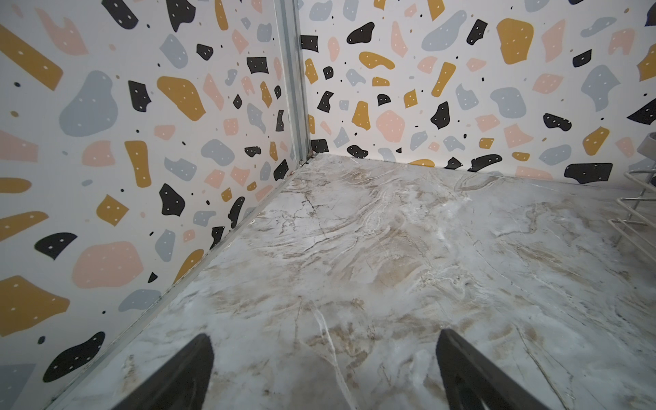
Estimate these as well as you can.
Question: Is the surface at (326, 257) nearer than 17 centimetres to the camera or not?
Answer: No.

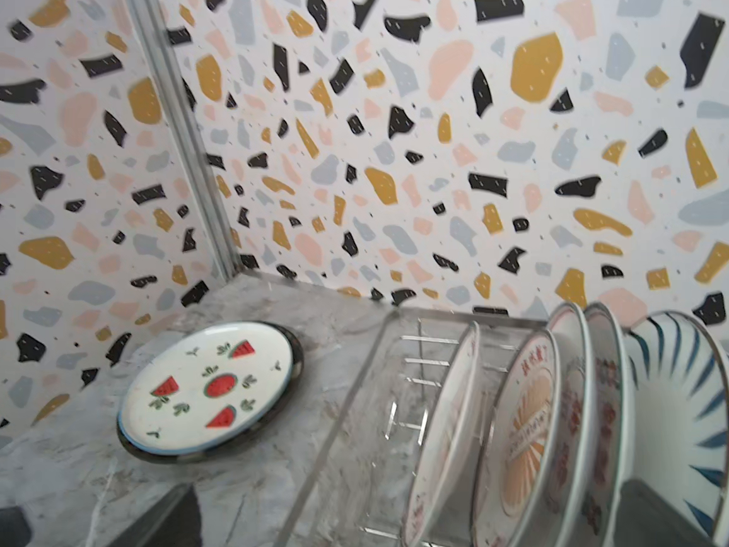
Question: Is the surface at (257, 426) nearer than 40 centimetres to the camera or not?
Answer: No.

